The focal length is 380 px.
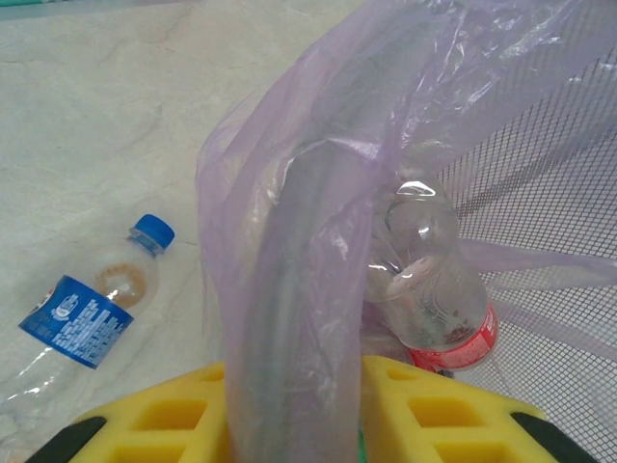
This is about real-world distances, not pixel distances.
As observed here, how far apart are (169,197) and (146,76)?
127 millimetres

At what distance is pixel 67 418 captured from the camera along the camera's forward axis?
0.890 feet

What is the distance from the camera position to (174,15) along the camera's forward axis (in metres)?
0.394

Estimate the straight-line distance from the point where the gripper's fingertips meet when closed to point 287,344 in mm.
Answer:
32

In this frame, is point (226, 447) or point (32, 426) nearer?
point (226, 447)

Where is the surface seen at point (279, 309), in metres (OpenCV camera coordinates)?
(-0.004, 0.013, 0.066)

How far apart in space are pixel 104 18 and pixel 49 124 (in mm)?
128

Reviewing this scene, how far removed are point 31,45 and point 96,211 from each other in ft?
0.556

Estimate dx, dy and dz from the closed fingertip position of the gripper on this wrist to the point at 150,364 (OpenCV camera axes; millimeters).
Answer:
(-121, 68, 204)

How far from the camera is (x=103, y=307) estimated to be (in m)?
0.251

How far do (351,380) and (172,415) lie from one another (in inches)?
1.36

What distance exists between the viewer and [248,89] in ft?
1.302

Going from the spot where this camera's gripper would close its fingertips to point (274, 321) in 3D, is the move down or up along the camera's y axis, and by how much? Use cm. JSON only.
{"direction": "up", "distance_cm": 2.0}

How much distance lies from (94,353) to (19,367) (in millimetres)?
73

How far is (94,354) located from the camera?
24.9 centimetres

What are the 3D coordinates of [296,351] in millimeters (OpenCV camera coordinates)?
(-1, 20, 65)

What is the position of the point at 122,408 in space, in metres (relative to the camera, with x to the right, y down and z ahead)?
(-0.032, 0.031, 0.066)

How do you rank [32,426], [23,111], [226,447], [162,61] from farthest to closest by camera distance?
[162,61] > [23,111] > [32,426] > [226,447]

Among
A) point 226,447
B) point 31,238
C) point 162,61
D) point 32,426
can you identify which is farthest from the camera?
point 162,61

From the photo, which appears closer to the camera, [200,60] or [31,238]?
[31,238]

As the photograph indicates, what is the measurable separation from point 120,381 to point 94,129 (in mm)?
217

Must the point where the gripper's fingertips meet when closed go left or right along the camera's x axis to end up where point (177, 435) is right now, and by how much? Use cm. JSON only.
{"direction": "left", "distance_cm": 2.0}

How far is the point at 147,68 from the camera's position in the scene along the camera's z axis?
36.8 cm

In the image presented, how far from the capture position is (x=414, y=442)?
56 millimetres

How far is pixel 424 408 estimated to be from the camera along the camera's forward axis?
69 mm

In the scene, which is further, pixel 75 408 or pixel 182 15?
pixel 182 15

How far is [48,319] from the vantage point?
23.7 cm
